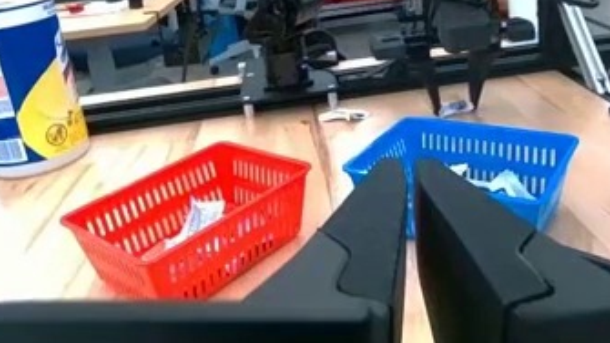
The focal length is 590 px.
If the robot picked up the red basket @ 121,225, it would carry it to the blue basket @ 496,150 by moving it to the right in the frame.
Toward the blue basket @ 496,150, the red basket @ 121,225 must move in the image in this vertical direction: up.
